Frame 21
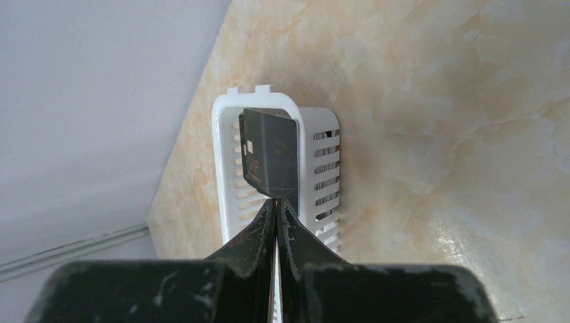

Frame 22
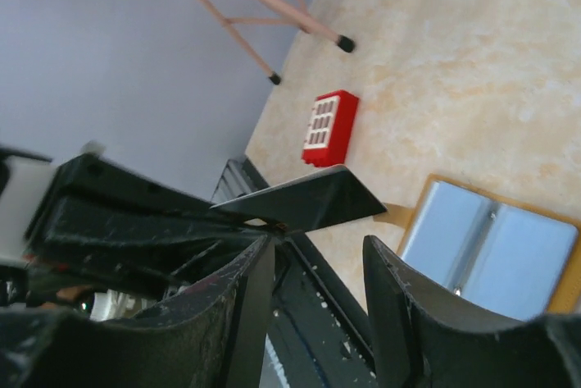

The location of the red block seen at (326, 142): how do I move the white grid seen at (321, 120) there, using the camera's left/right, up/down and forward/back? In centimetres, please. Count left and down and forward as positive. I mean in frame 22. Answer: (-0.7, 3.3, -2.2)
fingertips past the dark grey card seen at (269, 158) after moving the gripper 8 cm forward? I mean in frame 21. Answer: yes
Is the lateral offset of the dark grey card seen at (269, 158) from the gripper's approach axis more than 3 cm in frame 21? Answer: no
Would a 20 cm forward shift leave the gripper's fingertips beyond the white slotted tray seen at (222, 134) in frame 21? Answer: yes
